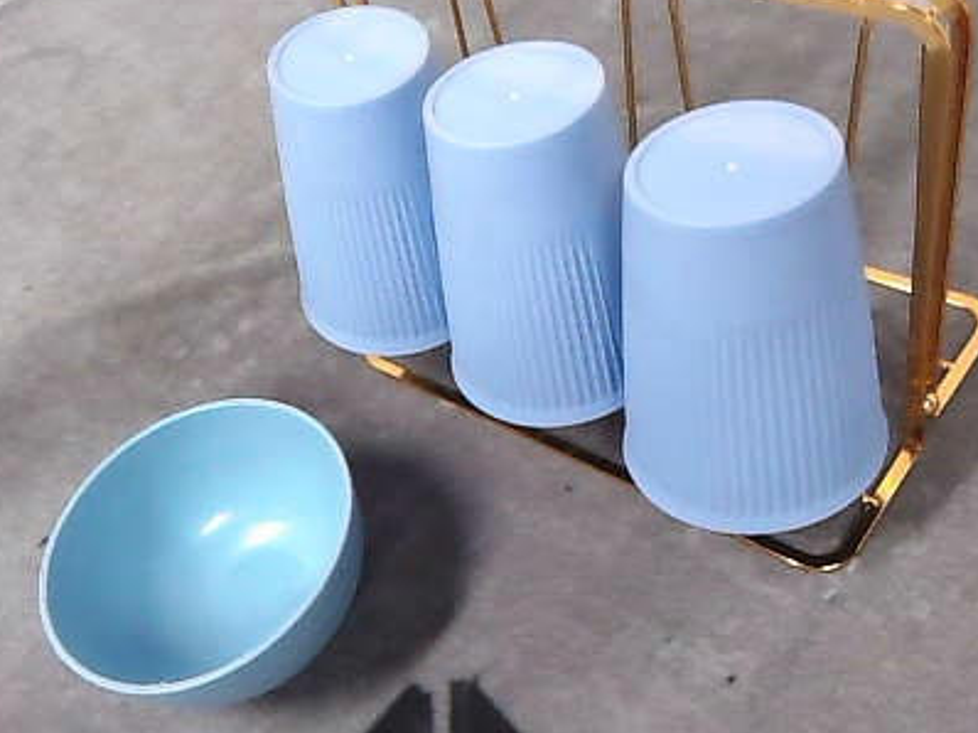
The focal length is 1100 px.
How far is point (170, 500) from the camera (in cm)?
43.6
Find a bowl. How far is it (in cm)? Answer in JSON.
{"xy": [200, 574], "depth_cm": 43.7}
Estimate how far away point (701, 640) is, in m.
0.371
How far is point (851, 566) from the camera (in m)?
0.370
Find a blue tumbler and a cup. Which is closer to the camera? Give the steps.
Blue tumbler: at (352, 70), depth ≈ 37.0 cm
Cup: at (522, 124), depth ≈ 32.6 cm
Compare the depths: 32.6 < 37.0
Answer: cup
